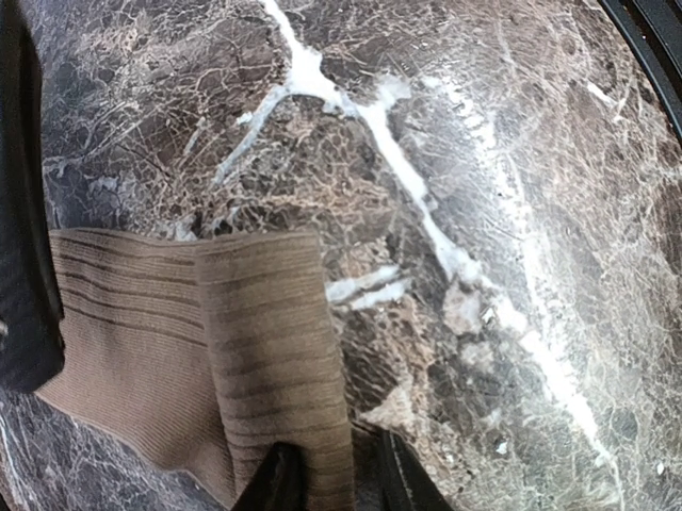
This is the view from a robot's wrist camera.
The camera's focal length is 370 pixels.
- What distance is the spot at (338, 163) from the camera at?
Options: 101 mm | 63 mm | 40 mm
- 101 mm
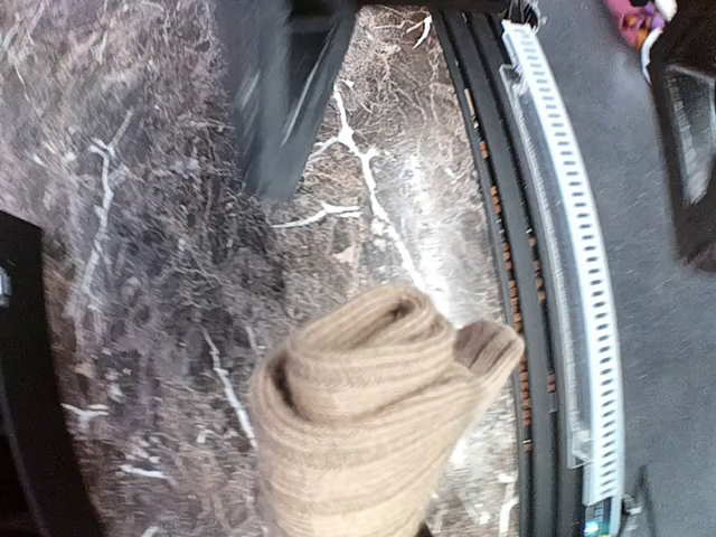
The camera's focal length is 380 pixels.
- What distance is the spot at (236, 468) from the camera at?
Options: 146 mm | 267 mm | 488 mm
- 267 mm
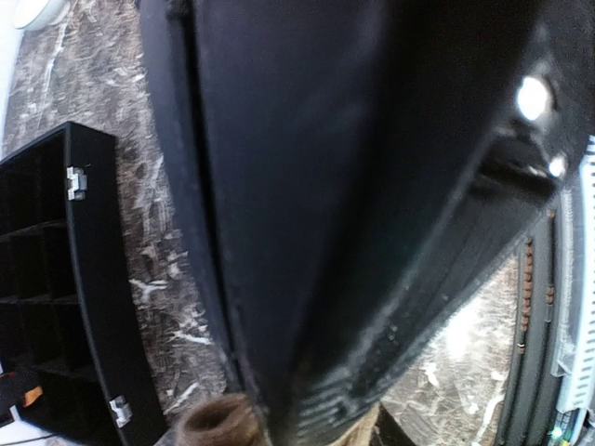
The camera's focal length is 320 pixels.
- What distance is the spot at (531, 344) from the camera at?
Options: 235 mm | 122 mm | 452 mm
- 235 mm
